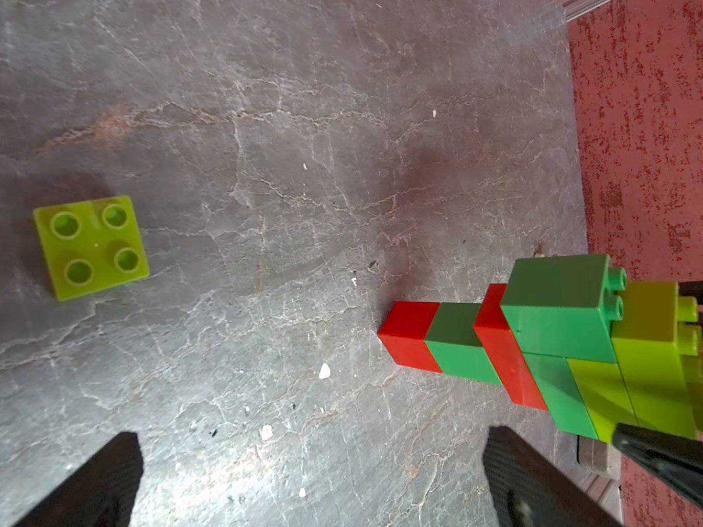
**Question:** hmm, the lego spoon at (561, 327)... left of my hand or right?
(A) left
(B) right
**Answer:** (B)

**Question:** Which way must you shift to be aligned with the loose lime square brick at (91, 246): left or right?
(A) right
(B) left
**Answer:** (B)

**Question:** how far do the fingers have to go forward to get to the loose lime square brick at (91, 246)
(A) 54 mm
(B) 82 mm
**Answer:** (A)

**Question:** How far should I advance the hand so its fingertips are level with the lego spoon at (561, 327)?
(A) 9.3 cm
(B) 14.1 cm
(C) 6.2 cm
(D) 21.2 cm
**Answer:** (C)

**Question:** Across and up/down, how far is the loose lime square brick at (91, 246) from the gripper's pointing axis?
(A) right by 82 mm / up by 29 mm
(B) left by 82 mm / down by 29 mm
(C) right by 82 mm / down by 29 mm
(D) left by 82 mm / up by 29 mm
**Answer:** (D)

